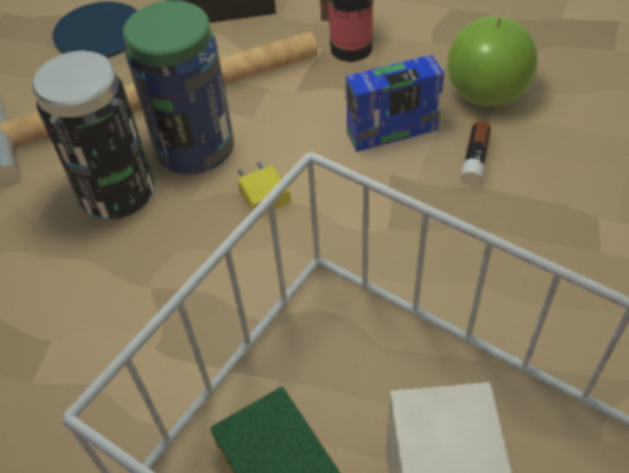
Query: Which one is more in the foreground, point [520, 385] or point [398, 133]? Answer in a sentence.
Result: Measured from the camera, the closer of point [520, 385] and point [398, 133] is point [520, 385].
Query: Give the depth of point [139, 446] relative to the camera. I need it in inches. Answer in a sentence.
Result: The camera is separated from point [139, 446] by 20.9 in.
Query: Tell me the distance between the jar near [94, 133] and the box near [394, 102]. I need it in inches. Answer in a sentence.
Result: The 3D distance between the jar near [94, 133] and the box near [394, 102] comes to 10.1 in.
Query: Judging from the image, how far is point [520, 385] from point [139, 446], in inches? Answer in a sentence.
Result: Measured in 3D, the distance from point [520, 385] to point [139, 446] is 11.0 in.
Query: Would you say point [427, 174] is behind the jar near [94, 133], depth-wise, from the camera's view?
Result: yes
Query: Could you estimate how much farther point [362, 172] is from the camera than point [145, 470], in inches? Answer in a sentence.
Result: The depth gap between point [145, 470] and the farther point [362, 172] is 11.8 in.
